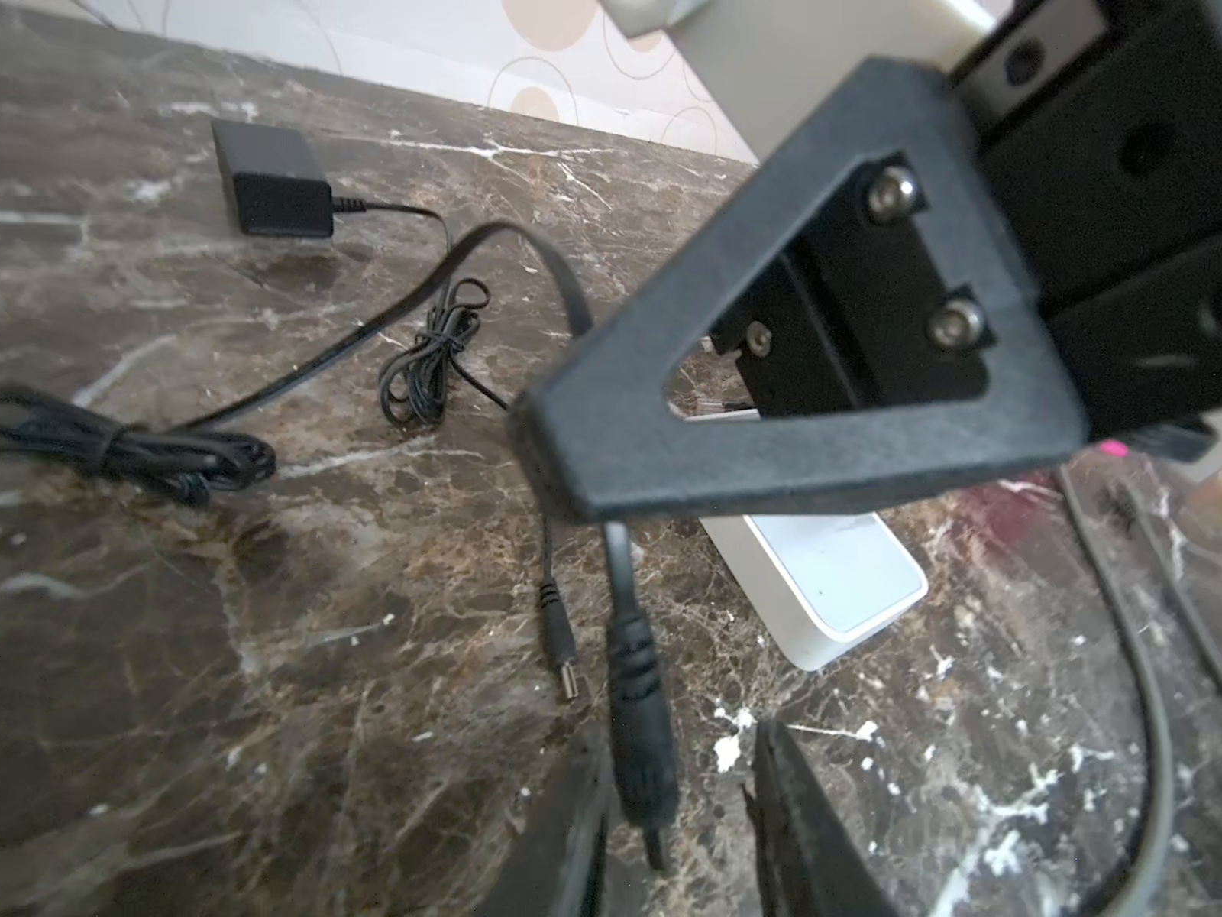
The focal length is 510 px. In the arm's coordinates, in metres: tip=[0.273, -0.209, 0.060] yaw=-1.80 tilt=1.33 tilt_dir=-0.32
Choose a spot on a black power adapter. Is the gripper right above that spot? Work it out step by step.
Black power adapter: at (275, 183)
Where the gripper would land: (591, 841)
Gap right in the image ≈ -0.171 m
Gap up in the image ≈ 0.199 m
Image right, in the arm's axes = (cos(yaw), sin(yaw)) = (cos(-1.80), sin(-1.80)) = (-0.227, -0.974)
Image up, in the arm's axes = (-sin(yaw), cos(yaw)) = (0.974, -0.227)
Move = gap right · image right + gap up · image up = -0.171 · (-0.227, -0.974) + 0.199 · (0.974, -0.227) = (0.233, 0.121) m
New position = tip + move = (0.273, -0.209) + (0.233, 0.121) = (0.506, -0.088) m
Distance to move = √(0.233² + 0.121²) = 0.263 m
Lined up (within 0.02 m)? 0.263 ≥ 0.02, so no
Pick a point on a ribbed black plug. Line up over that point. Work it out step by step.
Ribbed black plug: at (560, 651)
Where the gripper would land: (591, 841)
Gap right in the image ≈ -0.017 m
Gap up in the image ≈ 0.040 m
Image right, in the arm's axes = (cos(yaw), sin(yaw)) = (cos(-1.80), sin(-1.80)) = (-0.227, -0.974)
Image up, in the arm's axes = (-sin(yaw), cos(yaw)) = (0.974, -0.227)
Move = gap right · image right + gap up · image up = -0.017 · (-0.227, -0.974) + 0.040 · (0.974, -0.227) = (0.043, 0.007) m
New position = tip + move = (0.273, -0.209) + (0.043, 0.007) = (0.316, -0.202) m
Distance to move = √(0.043² + 0.007²) = 0.044 m
Already lined up (within 0.02 m)? 0.044 ≥ 0.02, so no
